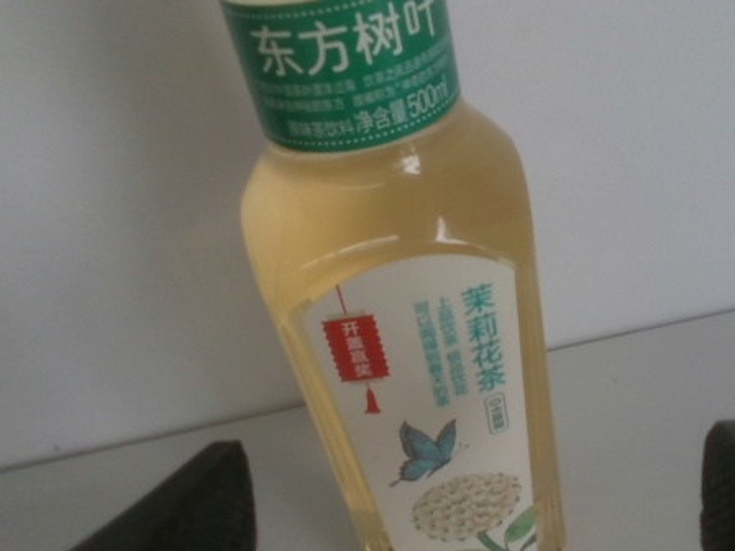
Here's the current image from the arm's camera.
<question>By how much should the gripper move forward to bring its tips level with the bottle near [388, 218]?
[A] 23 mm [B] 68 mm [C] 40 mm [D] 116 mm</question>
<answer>[C]</answer>
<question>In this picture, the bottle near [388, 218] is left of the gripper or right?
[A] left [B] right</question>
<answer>[A]</answer>
